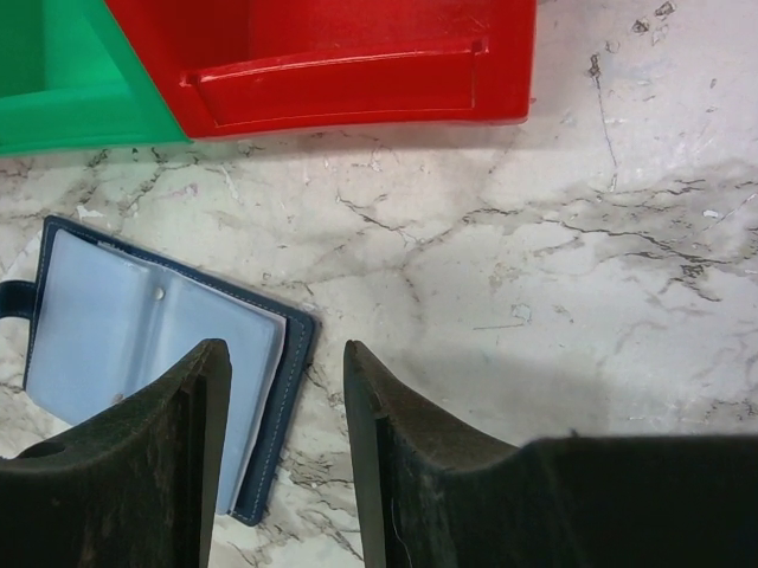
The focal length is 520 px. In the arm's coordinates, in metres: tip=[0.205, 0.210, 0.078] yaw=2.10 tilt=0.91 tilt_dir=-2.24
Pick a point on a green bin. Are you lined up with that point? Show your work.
Green bin: at (21, 68)
Spot straight below the gripper: (358, 326)
Offset right in the image ≈ -0.169 m
Offset up in the image ≈ 0.125 m
Image right, in the arm's axes = (cos(yaw), sin(yaw)) = (cos(2.10), sin(2.10)) = (-0.505, 0.863)
Image up, in the arm's axes = (-sin(yaw), cos(yaw)) = (-0.863, -0.505)
Move = offset right * image right + offset up * image up = -0.169 * (-0.505, 0.863) + 0.125 * (-0.863, -0.505) = (-0.023, -0.209) m
Goal = tip + move = (0.205, 0.210) + (-0.023, -0.209) = (0.182, 0.001) m
Length of the move = sqrt((-0.023)^2 + (-0.209)^2) = 0.210 m
Lined up (within 0.02 m)? 0.210 >= 0.02, so no
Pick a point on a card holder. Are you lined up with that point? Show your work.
Card holder: at (120, 307)
Spot straight below the gripper: (358, 326)
Offset right in the image ≈ -0.113 m
Offset up in the image ≈ 0.006 m
Image right, in the arm's axes = (cos(yaw), sin(yaw)) = (cos(2.10), sin(2.10)) = (-0.505, 0.863)
Image up, in the arm's axes = (-sin(yaw), cos(yaw)) = (-0.863, -0.505)
Move = offset right * image right + offset up * image up = -0.113 * (-0.505, 0.863) + 0.006 * (-0.863, -0.505) = (0.052, -0.101) m
Goal = tip + move = (0.205, 0.210) + (0.052, -0.101) = (0.257, 0.109) m
Length of the move = sqrt(0.052^2 + (-0.101)^2) = 0.114 m
Lined up (within 0.02 m)? 0.114 >= 0.02, so no
